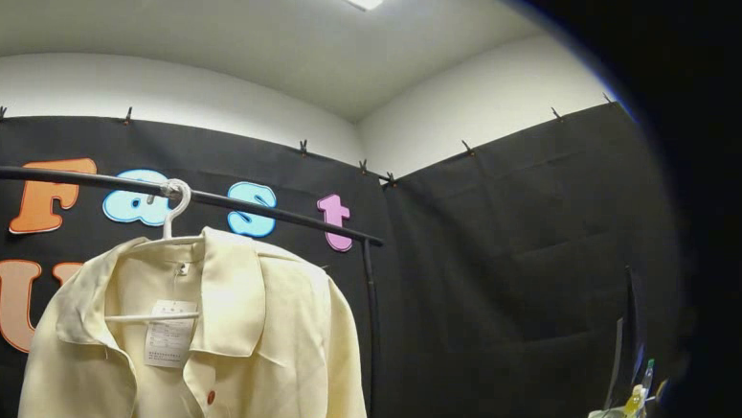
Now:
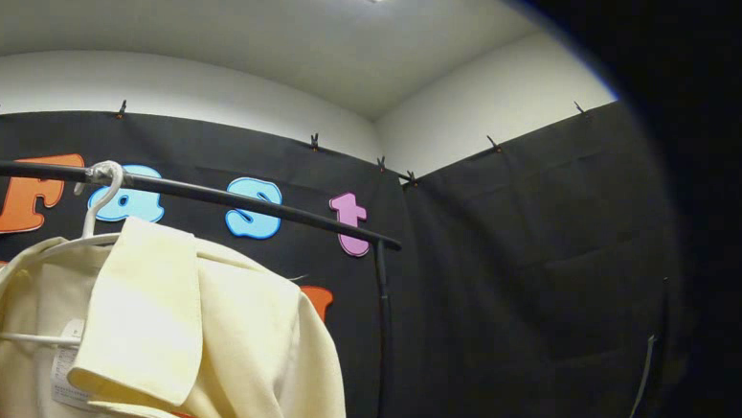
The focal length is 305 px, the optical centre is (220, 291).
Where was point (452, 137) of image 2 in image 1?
[432, 140]
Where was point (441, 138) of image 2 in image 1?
[419, 141]
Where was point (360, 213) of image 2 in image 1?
[344, 212]
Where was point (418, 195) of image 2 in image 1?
[397, 194]
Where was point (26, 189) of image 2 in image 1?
[42, 191]
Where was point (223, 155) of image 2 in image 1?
[223, 161]
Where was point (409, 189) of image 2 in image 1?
[388, 189]
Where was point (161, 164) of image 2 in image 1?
[168, 169]
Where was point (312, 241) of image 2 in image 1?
[302, 238]
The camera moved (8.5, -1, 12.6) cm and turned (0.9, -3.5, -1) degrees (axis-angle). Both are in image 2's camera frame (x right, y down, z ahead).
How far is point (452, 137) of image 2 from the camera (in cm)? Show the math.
In image 1: (432, 140)
Lens distortion: too large to triangulate
Depth by eye ≈ 139.8 cm
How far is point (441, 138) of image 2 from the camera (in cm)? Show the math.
In image 1: (419, 141)
Lens distortion: too large to triangulate
Depth by eye ≈ 149.4 cm
